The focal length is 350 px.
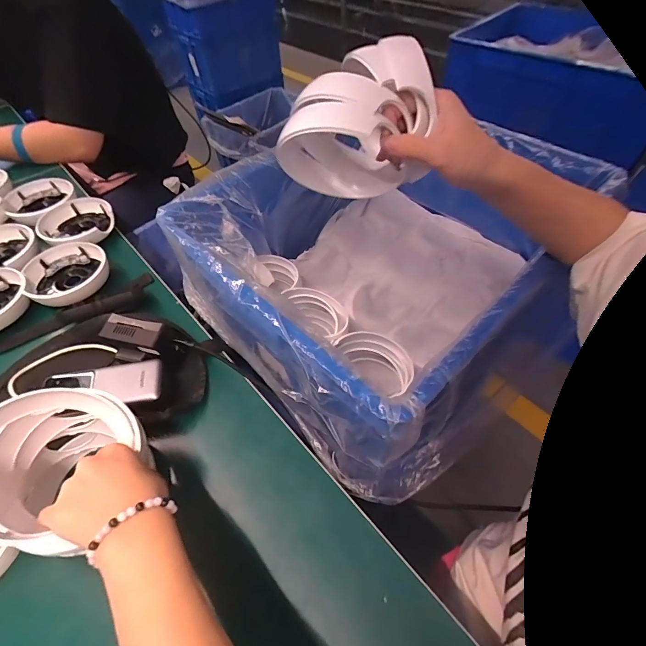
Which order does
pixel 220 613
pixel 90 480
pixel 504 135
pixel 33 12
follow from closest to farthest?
pixel 90 480, pixel 220 613, pixel 504 135, pixel 33 12

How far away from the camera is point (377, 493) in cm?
38.7

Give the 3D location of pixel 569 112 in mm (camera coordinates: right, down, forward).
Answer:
(642, -549, 909)

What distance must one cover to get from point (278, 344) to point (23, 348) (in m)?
0.426

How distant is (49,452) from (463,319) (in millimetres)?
570

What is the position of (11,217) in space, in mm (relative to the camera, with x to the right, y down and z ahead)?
(-545, -185, 609)

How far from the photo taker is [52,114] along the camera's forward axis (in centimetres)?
86.0

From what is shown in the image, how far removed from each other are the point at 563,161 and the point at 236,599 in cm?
71.5

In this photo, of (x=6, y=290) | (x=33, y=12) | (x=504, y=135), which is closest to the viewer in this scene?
(x=6, y=290)

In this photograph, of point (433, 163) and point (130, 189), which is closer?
point (433, 163)

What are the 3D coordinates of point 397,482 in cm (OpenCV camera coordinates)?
(8.6, 18.6, 40.6)

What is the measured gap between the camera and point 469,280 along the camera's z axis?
61.8 centimetres

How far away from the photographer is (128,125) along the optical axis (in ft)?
3.105

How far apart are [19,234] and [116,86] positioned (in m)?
0.542

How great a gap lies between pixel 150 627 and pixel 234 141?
6.768ft

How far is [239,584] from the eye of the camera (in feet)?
1.012

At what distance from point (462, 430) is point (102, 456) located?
14.50 inches

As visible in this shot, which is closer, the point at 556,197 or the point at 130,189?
the point at 556,197

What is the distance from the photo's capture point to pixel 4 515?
27.6 centimetres

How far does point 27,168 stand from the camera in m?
0.774

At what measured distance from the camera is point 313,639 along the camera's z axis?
0.291 meters

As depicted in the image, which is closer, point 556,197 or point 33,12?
point 556,197

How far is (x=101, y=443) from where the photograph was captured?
1.261 feet
